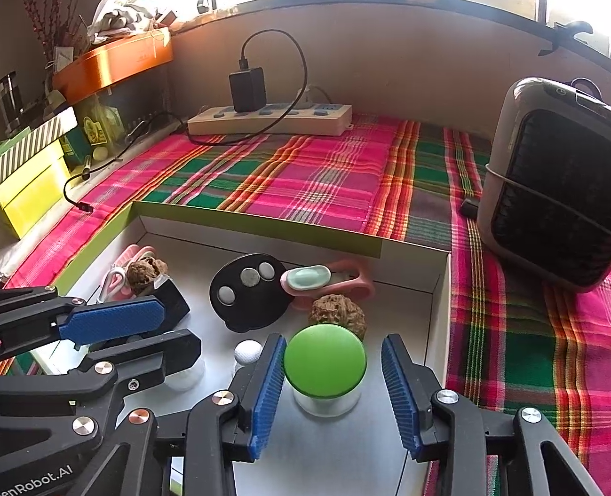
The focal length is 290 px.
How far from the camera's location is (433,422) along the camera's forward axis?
0.065 m

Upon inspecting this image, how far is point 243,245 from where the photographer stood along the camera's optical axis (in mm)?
196

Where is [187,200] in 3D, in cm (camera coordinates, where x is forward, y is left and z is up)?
(26.5, 11.6, 4.8)

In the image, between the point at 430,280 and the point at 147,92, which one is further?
the point at 147,92

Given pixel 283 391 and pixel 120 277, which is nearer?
pixel 283 391

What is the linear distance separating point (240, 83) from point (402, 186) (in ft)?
0.963

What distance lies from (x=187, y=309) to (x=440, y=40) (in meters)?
0.457

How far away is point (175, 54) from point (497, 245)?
0.640 metres

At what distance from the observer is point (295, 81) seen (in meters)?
0.441

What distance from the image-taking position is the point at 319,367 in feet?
0.337

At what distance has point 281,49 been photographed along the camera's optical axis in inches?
16.10

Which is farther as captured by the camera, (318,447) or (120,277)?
(120,277)

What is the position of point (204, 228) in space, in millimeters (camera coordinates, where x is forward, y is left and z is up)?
(200, 73, 15)

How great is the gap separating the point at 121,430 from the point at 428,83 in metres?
0.492

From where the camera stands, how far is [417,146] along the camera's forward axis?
0.331 metres

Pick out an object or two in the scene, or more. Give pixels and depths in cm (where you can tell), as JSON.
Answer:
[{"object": "orange tin", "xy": [113, 65]}, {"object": "green-lidded jar", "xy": [325, 361], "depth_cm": 10.4}, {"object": "grey heater", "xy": [569, 190], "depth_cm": 11.4}]

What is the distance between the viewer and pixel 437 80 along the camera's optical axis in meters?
0.353

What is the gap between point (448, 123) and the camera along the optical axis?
389 millimetres
